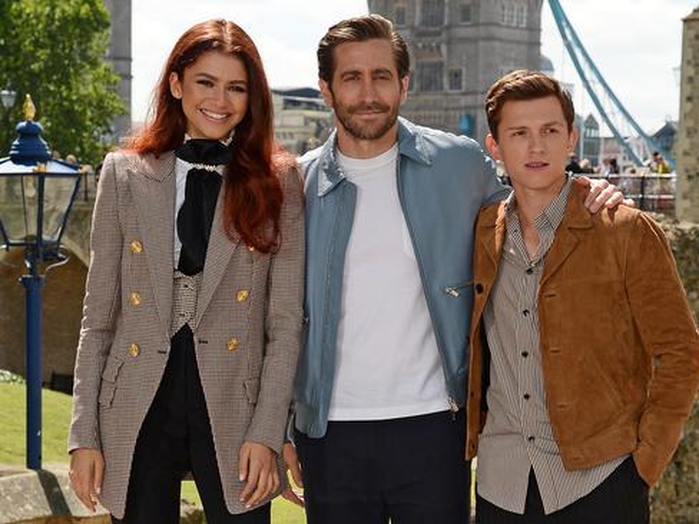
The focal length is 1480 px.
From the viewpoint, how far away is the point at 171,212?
12.5 feet

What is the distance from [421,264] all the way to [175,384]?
70cm

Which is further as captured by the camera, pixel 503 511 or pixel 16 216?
pixel 16 216

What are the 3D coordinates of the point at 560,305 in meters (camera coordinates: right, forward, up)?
(0.52, 3.66, -0.11)

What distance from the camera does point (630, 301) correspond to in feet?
12.0

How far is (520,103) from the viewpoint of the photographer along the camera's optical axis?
3.76 m

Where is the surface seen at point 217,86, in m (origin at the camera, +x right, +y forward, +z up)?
(-0.34, 3.81, 0.45)

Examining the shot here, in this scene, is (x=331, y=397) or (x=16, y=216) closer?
(x=331, y=397)

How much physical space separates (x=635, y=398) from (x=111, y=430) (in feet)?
4.34

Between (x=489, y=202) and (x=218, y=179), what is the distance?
727 millimetres

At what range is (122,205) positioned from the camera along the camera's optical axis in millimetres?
3822

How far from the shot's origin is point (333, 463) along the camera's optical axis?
12.6 ft

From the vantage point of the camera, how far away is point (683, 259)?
9086mm

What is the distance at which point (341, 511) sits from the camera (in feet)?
12.6

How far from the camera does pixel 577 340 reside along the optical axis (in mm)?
3655

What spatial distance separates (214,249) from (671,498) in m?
6.48

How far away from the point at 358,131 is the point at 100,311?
32.3 inches

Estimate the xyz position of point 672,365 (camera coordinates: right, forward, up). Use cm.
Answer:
(79, 363, -25)

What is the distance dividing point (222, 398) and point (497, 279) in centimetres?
76

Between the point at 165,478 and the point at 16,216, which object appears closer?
the point at 165,478

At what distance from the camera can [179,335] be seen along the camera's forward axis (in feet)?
12.4
